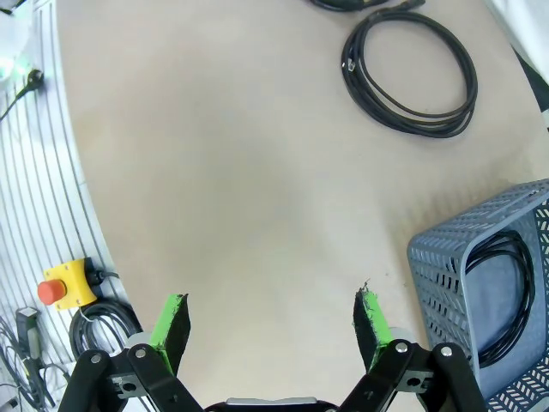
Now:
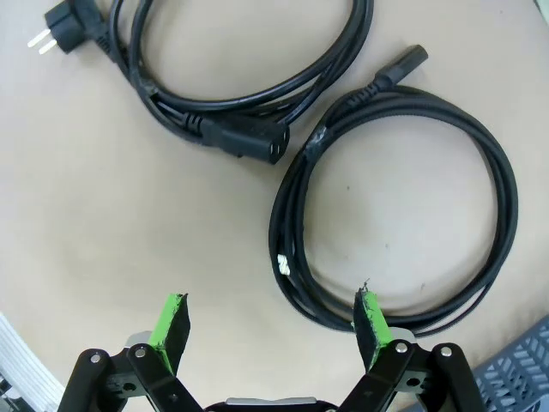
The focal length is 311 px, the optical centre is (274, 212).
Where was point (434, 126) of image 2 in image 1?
[428, 34]
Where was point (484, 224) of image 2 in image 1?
[458, 88]
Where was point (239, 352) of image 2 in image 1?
[302, 129]
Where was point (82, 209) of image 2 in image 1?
[224, 21]
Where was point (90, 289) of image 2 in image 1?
[199, 70]
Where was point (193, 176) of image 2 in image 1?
[306, 19]
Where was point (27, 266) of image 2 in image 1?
[141, 54]
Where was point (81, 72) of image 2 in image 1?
out of view
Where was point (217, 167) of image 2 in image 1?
[320, 19]
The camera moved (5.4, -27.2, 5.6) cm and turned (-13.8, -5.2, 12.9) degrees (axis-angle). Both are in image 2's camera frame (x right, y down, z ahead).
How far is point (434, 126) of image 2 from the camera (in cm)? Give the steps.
Match in image 1: (428, 34)
Lens distortion: too large to triangulate
Depth by eye ~ 16.9 cm
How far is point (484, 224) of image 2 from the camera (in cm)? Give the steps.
Match in image 1: (458, 88)
Lens distortion: too large to triangulate
Depth by eye ~ 18.2 cm
